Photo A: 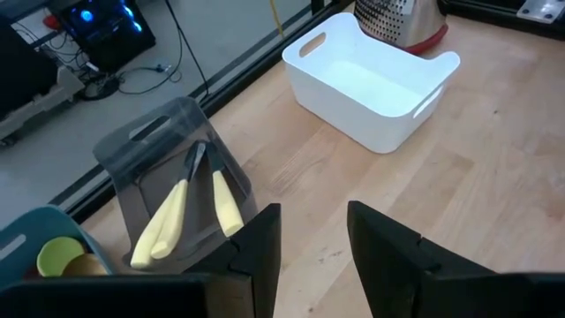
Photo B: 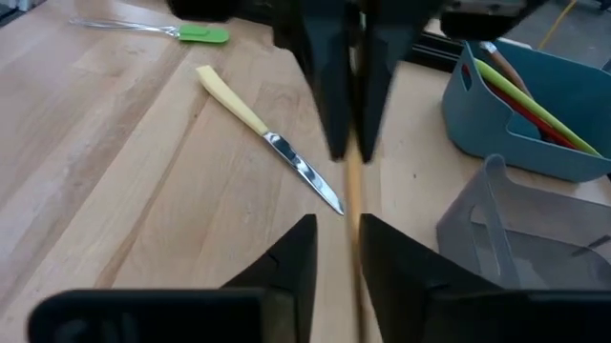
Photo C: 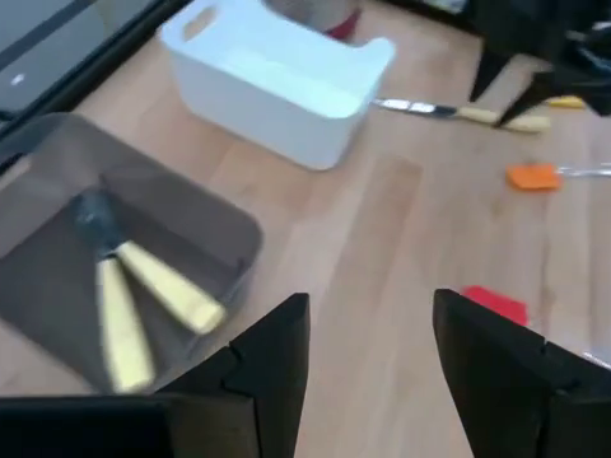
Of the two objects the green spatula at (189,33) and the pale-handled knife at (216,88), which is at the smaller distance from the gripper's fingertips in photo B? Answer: pale-handled knife
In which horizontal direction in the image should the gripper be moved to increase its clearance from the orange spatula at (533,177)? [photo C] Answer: left
